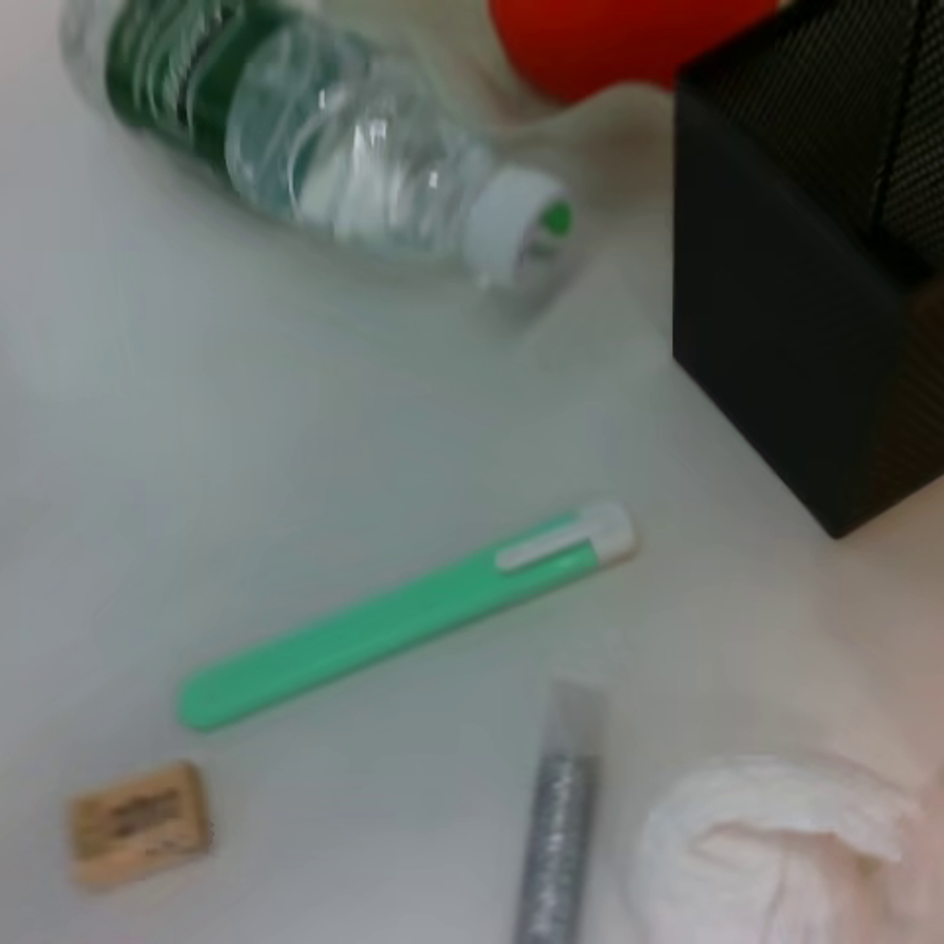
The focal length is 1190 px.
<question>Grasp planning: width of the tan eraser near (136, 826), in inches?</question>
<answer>0.9 in</answer>
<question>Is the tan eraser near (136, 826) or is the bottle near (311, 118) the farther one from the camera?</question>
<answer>the bottle</answer>
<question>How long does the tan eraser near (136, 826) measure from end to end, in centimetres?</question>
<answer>3.3 cm</answer>
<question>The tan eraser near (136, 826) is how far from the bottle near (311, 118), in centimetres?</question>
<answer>20.1 cm</answer>
